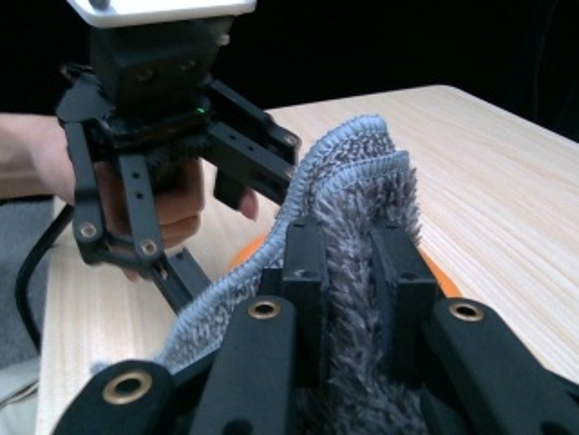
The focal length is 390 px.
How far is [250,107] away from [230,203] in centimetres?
5.5

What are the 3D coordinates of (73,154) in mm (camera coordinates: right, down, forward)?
(-86, -25, 159)

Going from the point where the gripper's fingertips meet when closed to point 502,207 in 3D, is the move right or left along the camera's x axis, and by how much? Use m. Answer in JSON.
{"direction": "right", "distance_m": 0.194}

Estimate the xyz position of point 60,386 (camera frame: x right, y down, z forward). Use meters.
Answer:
(-0.132, 0.098, 0.229)

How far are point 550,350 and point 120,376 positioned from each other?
0.276 meters

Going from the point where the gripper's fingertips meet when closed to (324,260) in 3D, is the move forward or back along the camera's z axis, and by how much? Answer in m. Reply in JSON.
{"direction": "back", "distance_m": 0.033}

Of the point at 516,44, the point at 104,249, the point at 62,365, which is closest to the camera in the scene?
the point at 104,249

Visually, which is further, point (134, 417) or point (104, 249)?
point (104, 249)

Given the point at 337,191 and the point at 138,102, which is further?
the point at 138,102

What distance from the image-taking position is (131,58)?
14.1 centimetres

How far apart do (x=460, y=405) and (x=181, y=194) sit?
0.183 metres

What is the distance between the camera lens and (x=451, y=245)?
12.94 inches

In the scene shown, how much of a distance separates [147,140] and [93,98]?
0.029 metres

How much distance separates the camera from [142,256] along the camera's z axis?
14.3 centimetres

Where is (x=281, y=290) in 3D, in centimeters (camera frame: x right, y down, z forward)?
(-0.1, 1.4, 7.3)

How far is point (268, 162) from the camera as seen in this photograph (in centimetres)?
18.7

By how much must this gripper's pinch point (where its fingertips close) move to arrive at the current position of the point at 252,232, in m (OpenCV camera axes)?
(-0.044, 0.007, 0.231)

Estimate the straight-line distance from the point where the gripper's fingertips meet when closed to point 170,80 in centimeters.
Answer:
10.1

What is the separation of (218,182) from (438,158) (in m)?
0.321

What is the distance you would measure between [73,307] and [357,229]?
25.6 cm

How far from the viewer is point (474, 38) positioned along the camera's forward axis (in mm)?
1220

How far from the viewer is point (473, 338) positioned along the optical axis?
0.060 m

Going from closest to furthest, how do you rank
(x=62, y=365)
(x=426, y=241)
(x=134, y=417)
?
(x=134, y=417) → (x=62, y=365) → (x=426, y=241)

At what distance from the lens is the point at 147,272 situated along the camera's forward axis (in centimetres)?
14.8

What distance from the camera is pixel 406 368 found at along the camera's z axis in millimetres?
76

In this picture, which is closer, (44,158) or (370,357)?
(370,357)

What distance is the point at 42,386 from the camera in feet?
0.753
